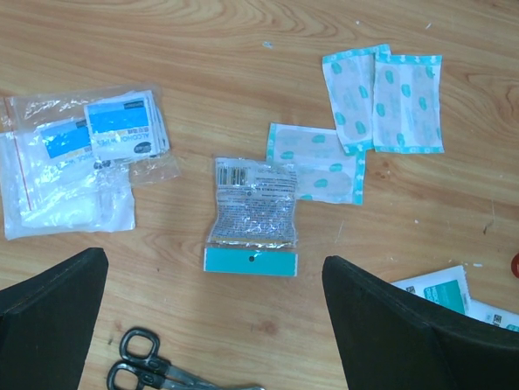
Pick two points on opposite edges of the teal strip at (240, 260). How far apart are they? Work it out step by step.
Real span ~ 7.8 cm
Endpoints: (205, 259), (296, 264)
Span in pixels = sqrt((296 - 205)**2 + (264 - 259)**2) = 91 px
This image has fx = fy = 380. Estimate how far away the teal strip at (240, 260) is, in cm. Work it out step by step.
Distance from the camera = focal length * real span / span in pixels = 380 * 7.8 / 91 = 32.6 cm
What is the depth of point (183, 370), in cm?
32.8
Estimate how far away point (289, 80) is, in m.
0.328
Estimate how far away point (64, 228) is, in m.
0.316
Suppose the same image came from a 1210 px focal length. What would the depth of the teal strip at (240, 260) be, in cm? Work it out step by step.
Distance from the camera = focal length * real span / span in pixels = 1210 * 7.8 / 91 = 103.7 cm
